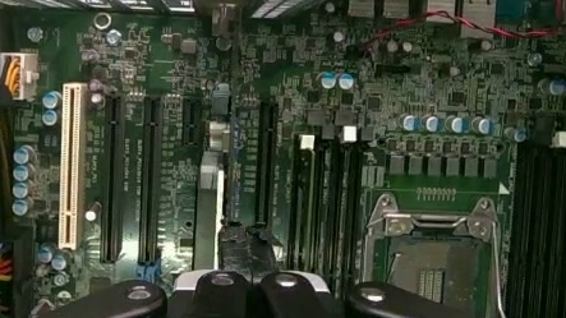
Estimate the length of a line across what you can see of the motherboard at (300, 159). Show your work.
Real size: about 27.2 cm
Edge pixels: (16, 153), (517, 164)
Size in the image = sqrt((517 - 16)^2 + (164 - 153)^2) = 501 px
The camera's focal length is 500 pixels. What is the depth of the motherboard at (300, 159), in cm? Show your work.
Depth = focal length * real size / size in the image = 500 * 27.2 / 501 = 27.1 cm
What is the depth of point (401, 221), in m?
0.273
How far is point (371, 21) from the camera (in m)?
0.269
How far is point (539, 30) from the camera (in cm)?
27.3
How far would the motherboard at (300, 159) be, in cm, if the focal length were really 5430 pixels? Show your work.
Depth = focal length * real size / size in the image = 5430 * 27.2 / 501 = 294.8 cm
